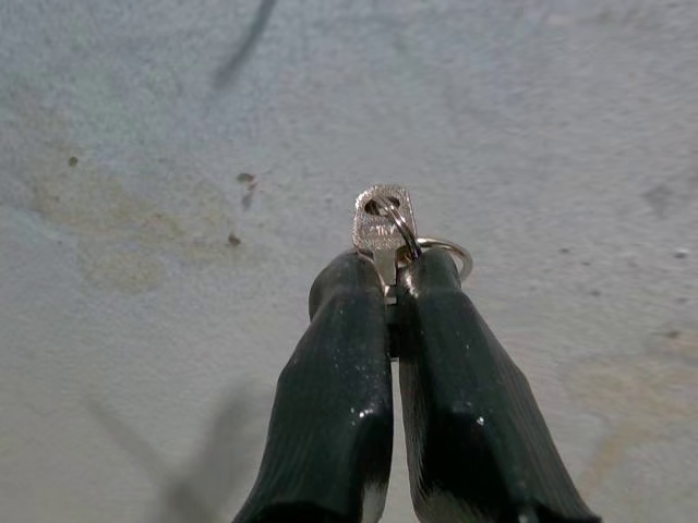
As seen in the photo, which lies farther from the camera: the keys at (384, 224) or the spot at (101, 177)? spot at (101, 177)
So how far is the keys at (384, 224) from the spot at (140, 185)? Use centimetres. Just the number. 10.4
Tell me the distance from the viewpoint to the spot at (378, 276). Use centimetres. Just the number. 9.5
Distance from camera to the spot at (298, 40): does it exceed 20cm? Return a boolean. False
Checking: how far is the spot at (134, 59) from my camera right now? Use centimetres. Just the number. 14.2
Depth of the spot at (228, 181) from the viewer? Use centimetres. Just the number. 15.8
